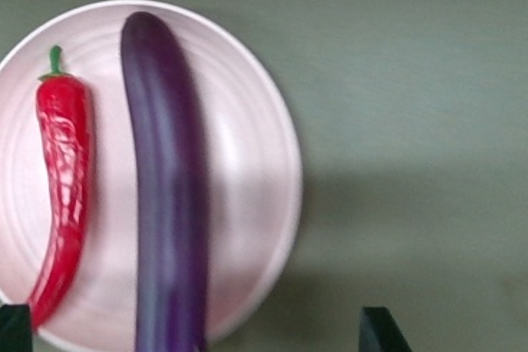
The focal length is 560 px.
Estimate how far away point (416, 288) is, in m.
0.298
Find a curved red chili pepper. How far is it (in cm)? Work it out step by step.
Position in the image: (63, 96)
Edge pixels: (56, 307), (66, 73)
Size in pixels = √((66 - 56)² + (307 - 73)²) = 234 px
Actual size ≈ 13.1 cm
Distance = focal length · actual size / size in pixels = 560 · 13.1 / 234 = 31.4 cm
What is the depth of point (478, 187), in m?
0.294
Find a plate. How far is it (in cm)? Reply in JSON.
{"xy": [251, 142], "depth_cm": 31.0}
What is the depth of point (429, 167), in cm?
30.0
